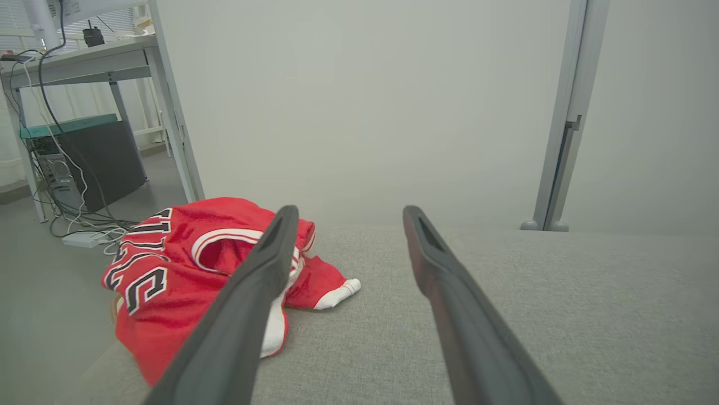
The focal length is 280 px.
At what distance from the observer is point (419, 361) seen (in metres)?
0.23

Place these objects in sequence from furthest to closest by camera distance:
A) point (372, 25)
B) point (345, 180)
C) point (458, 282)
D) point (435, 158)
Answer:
point (345, 180)
point (435, 158)
point (372, 25)
point (458, 282)

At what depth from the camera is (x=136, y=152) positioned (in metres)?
1.72

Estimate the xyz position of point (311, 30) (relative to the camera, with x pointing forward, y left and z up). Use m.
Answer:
(0.638, 0.110, 0.389)

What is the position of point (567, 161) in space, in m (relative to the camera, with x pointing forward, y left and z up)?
(0.631, -0.490, 0.080)

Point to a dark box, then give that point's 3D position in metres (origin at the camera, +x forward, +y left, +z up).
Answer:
[95, 162], at (1.443, 1.438, 0.181)

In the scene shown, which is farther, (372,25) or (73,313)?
(73,313)

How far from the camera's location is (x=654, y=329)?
9.23 inches

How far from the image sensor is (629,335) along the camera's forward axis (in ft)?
0.76

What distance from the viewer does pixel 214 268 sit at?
252 millimetres

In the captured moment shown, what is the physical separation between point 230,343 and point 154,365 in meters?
0.22

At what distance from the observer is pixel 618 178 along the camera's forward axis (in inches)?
24.31

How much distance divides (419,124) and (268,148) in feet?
1.39

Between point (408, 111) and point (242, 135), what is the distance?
1.542 feet

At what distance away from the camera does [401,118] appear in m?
0.67

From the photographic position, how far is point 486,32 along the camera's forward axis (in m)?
0.57

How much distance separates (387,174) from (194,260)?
0.55 metres

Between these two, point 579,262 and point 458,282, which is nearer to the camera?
point 458,282
